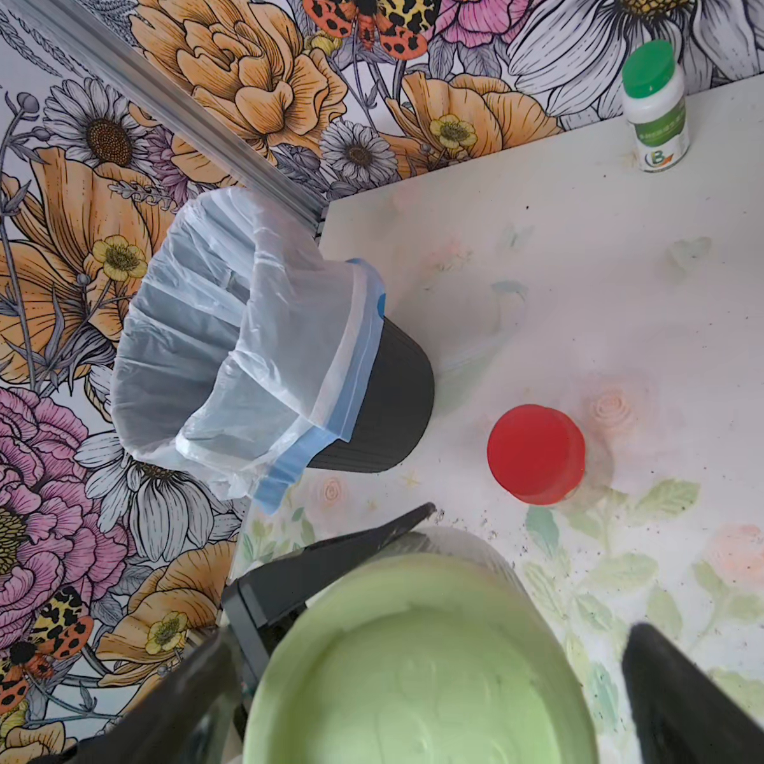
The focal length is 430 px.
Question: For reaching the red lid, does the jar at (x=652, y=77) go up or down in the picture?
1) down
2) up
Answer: 1)

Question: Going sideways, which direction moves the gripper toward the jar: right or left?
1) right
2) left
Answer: 1)

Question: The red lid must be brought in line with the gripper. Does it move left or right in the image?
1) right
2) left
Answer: 2)

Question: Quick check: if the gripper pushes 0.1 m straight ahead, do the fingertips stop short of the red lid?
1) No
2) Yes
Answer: 2)

